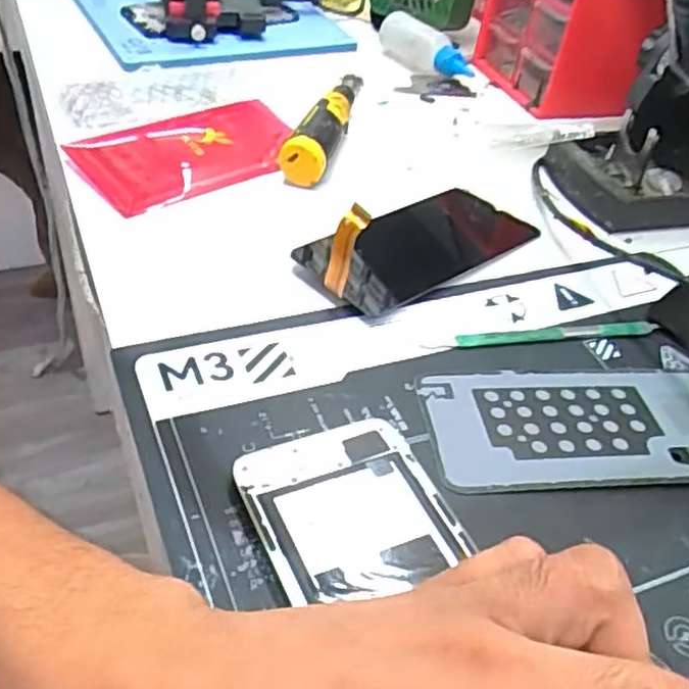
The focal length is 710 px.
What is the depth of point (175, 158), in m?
0.489
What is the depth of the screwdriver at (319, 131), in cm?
52.2
